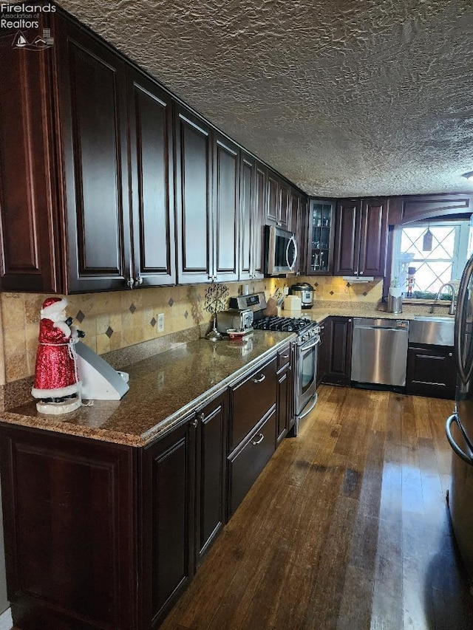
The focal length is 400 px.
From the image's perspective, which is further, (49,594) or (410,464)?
(410,464)

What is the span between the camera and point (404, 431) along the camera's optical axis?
11.9 feet

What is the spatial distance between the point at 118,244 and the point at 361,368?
12.7ft

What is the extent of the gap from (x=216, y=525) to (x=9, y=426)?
1133 mm

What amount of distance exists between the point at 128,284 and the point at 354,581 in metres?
1.73

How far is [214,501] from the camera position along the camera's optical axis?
200cm

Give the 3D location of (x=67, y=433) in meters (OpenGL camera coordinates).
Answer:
(-0.60, -0.42, -1.42)

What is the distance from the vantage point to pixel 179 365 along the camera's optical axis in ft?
7.36

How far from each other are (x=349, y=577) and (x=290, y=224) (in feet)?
10.3

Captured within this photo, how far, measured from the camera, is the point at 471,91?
189 centimetres

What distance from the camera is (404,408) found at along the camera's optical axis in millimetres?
4203

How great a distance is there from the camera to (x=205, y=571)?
1946 mm

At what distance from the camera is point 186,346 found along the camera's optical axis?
272 centimetres

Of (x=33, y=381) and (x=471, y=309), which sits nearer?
(x=33, y=381)

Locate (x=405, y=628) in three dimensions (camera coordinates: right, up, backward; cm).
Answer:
(69, -129, -164)

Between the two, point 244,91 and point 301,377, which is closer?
point 244,91

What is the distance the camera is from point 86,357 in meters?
1.68

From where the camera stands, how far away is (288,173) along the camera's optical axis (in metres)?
3.62

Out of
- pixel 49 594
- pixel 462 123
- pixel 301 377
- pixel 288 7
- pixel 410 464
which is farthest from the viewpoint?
pixel 301 377

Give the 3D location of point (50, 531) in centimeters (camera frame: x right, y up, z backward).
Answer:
(-71, -83, -153)

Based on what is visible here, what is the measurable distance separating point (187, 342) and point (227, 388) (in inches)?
34.3

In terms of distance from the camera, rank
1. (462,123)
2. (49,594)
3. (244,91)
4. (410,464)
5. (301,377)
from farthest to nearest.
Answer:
(301,377) > (410,464) > (462,123) > (244,91) > (49,594)

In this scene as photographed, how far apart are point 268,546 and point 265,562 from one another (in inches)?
4.4
